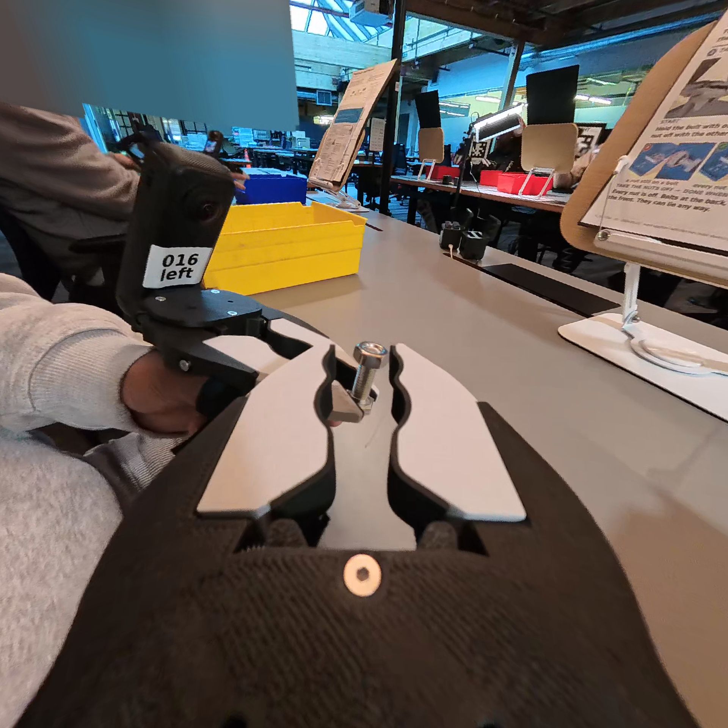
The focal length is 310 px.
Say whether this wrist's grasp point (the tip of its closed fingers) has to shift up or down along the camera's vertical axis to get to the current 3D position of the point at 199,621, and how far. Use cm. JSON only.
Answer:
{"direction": "down", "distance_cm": 4.5}

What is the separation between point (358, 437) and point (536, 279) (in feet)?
1.89

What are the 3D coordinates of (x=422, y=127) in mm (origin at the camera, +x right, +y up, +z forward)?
(475, 1929, 2492)

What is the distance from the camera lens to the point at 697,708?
146mm

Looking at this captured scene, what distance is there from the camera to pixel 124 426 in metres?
0.21

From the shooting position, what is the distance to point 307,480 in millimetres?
70

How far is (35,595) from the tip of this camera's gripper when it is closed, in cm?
20.0

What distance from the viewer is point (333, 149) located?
1234 mm

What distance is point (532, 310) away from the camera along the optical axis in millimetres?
508

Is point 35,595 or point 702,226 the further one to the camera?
point 702,226

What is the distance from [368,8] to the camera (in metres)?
4.53

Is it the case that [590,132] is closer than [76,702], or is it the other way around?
[76,702]

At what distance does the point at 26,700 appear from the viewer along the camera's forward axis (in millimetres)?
123

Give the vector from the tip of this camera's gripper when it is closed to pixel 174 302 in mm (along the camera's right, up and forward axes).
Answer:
(-116, 31, 42)

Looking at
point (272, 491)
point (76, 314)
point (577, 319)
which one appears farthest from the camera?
point (577, 319)

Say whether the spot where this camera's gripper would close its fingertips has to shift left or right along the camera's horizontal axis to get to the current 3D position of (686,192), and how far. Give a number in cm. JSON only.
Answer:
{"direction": "right", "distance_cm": 32.3}

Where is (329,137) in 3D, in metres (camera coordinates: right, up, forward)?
(-0.144, 0.951, 1.282)

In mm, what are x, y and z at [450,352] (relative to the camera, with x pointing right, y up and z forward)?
(111, 14, 393)

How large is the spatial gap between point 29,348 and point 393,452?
0.805 feet

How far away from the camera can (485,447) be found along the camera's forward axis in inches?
3.13

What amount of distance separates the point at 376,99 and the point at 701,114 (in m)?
1.07

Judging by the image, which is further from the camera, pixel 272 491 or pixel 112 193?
pixel 112 193

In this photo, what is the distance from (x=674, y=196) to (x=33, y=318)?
0.56 meters

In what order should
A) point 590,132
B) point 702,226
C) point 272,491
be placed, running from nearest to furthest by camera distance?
1. point 272,491
2. point 702,226
3. point 590,132

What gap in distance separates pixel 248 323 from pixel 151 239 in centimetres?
6.8

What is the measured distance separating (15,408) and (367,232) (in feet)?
2.96

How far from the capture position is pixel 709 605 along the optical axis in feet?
0.59
